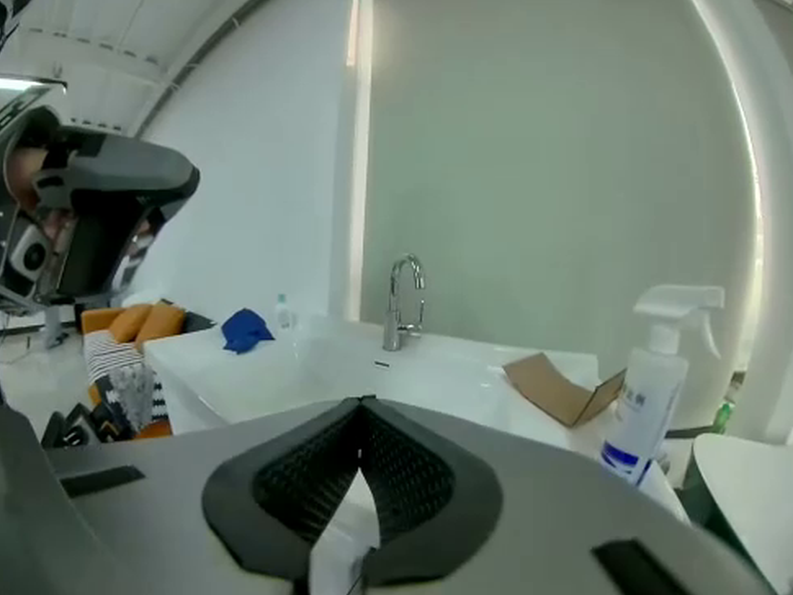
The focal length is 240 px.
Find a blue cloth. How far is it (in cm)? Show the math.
Location: (244, 327)
Endpoints: (225, 339), (264, 321)
Apparent size = √((264 - 225)² + (339 - 321)²) = 43 px
Physical size ≈ 12.4 cm
Distance = focal length × physical size / apparent size = 240 × 12.4 / 43 = 69.2 cm
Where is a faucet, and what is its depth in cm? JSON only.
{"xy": [393, 319], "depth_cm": 62.6}
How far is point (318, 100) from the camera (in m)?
0.812
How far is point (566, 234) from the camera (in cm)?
59.5
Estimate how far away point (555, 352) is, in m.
0.489
